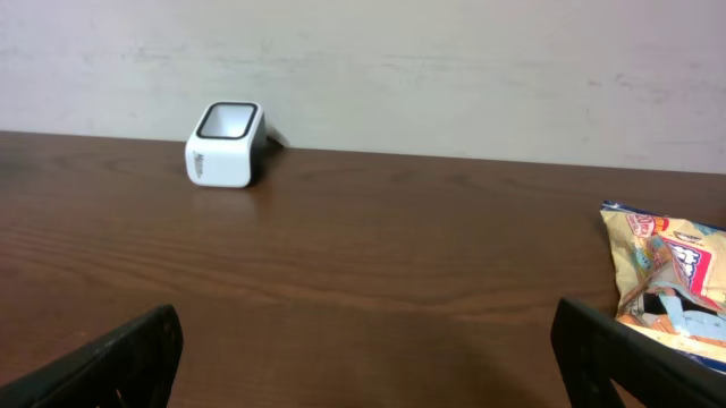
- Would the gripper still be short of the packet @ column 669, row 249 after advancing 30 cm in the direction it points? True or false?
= False
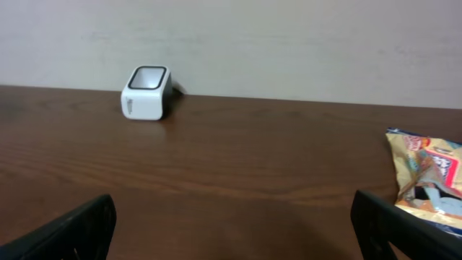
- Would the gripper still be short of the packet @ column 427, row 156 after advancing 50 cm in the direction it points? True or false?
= False
